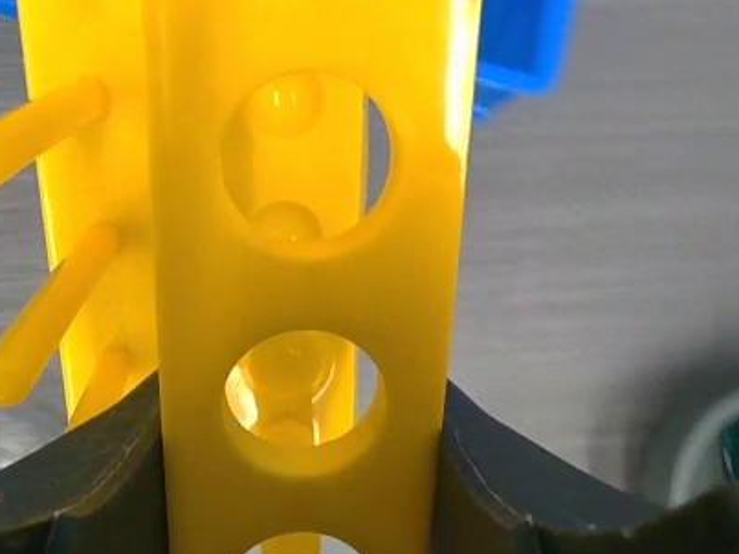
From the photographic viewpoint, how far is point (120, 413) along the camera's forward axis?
102 mm

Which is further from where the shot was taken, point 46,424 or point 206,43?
point 46,424

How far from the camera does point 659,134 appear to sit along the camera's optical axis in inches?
17.80

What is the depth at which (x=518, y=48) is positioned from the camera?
36.7 centimetres

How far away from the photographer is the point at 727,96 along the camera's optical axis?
462 mm

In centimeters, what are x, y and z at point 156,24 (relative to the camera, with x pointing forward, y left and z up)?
(7.5, 2.3, 2.7)

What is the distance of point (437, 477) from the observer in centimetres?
10.2

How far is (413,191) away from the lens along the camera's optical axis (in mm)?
84

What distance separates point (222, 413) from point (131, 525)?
0.02 metres

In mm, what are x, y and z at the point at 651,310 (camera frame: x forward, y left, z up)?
(449, -171, -21)

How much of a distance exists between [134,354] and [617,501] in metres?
0.11

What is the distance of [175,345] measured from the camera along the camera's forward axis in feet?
0.28

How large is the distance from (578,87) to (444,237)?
15.33 inches

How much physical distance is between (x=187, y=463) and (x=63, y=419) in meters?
0.32

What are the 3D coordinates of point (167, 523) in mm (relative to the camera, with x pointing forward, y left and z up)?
(103, 30, -36)

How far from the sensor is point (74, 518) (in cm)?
6.4

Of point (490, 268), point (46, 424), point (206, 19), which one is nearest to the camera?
point (206, 19)

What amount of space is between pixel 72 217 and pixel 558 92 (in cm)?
35.4

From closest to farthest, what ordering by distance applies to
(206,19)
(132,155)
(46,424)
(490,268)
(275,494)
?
(206,19) < (275,494) < (132,155) < (46,424) < (490,268)

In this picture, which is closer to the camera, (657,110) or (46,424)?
(46,424)

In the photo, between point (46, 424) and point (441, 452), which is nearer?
point (441, 452)

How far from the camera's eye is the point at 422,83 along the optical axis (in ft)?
0.27
